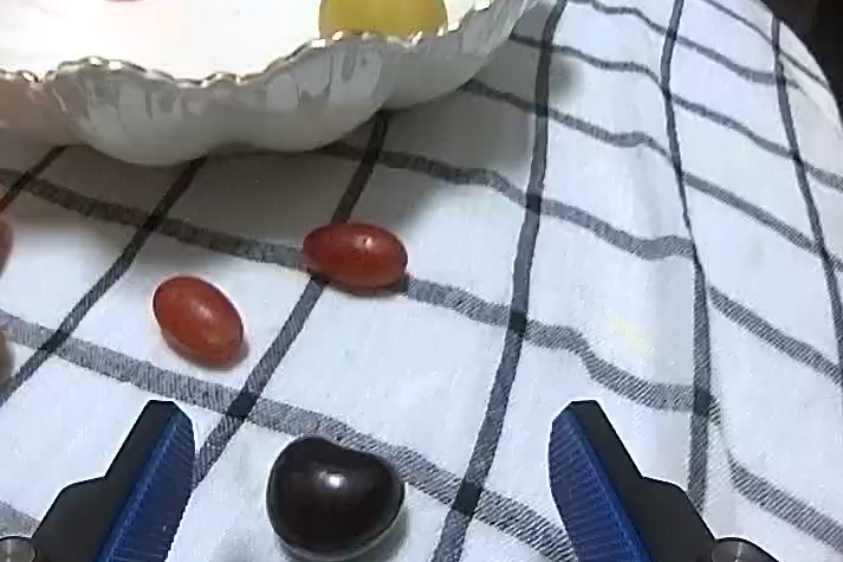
Q: gripper aperture needed for the dark cherry @ x=337, y=498?
A: 3 centimetres
Q: what's the real distance the dark cherry @ x=337, y=498 to the white scalloped bowl @ x=180, y=92
A: 11 centimetres
Q: What depth would a depth sensor at the camera report for the white scalloped bowl?
A: 18 centimetres
